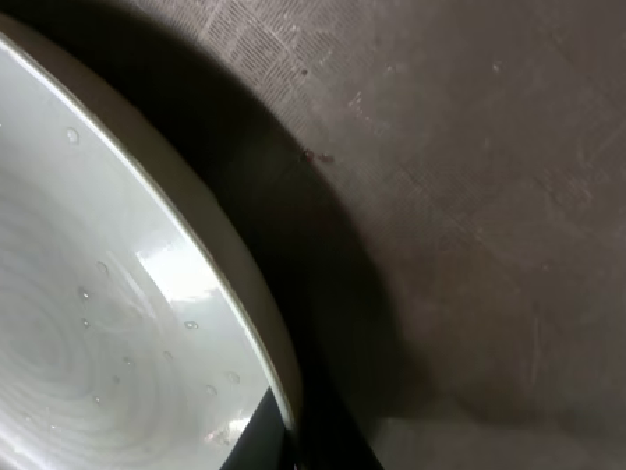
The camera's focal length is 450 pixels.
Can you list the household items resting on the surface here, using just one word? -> Dish
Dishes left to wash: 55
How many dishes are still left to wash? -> 55 dishes
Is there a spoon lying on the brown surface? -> No
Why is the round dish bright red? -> It's not red, it's whitish.
How far from the plate at pixel (42,290) is pixel (241,163)? -> approx. 74 millimetres
